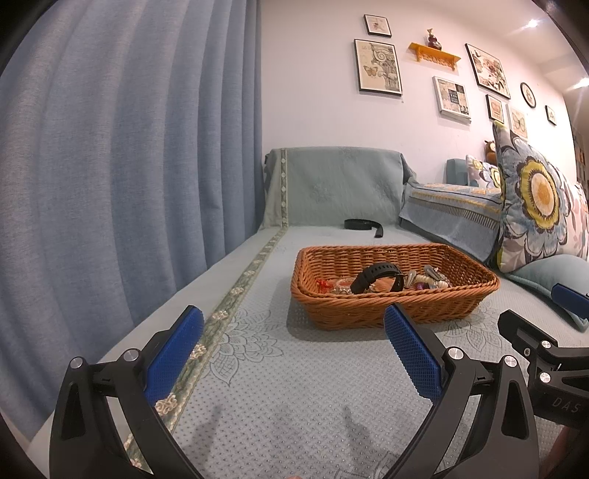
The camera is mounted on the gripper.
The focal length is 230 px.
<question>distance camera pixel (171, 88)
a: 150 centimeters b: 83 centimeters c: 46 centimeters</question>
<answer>c</answer>
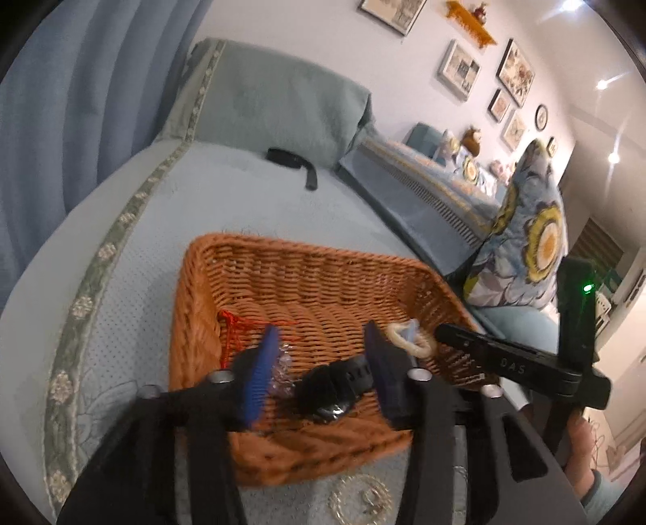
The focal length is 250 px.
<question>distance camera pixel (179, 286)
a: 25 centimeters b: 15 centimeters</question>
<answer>b</answer>
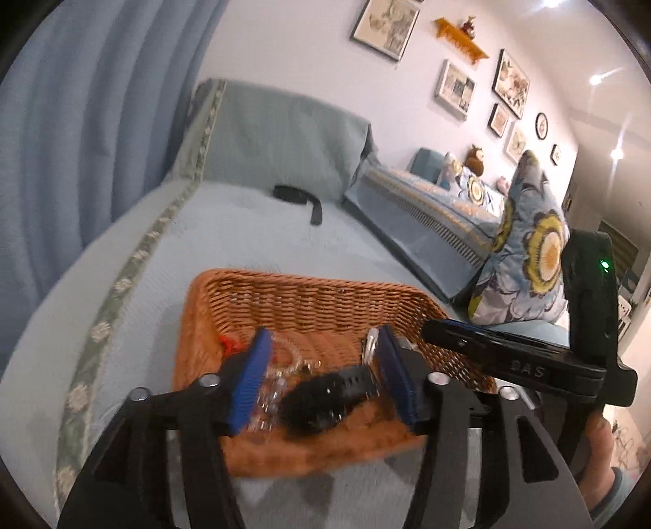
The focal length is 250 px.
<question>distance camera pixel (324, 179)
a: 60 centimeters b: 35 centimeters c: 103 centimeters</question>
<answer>c</answer>
